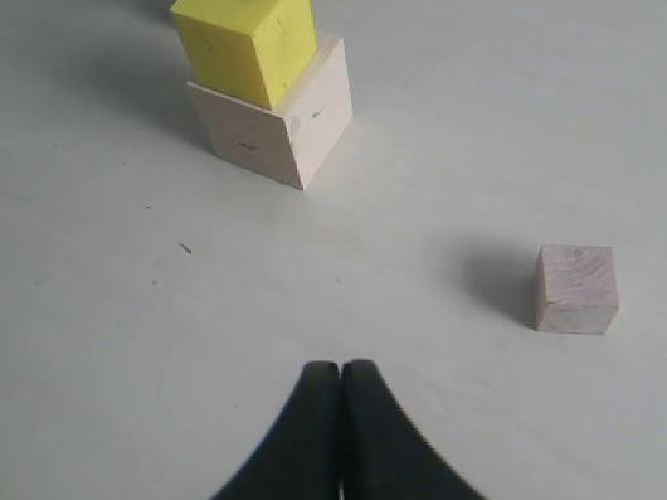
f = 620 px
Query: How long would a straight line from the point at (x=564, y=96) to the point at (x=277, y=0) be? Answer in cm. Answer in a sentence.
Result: They're about 24.1 cm apart.
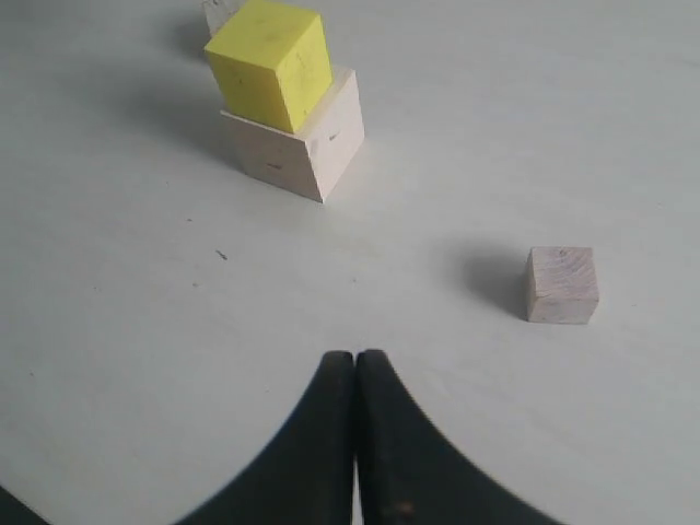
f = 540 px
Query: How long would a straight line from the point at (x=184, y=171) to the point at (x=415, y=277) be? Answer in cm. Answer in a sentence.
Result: They're about 24.4 cm apart.
